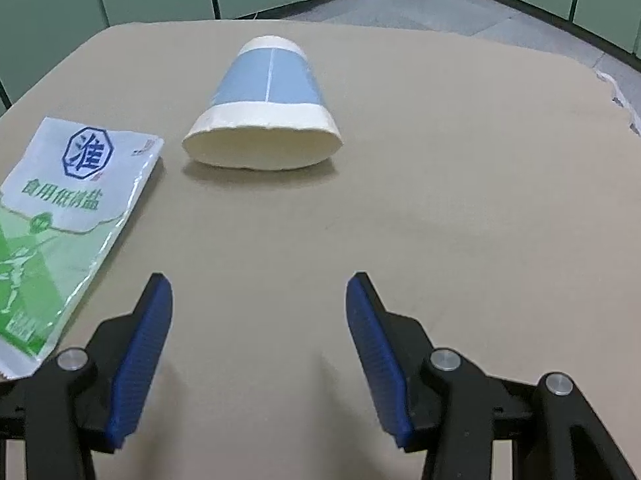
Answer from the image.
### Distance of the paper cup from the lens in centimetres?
20.7 centimeters

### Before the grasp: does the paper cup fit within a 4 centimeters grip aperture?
Nope

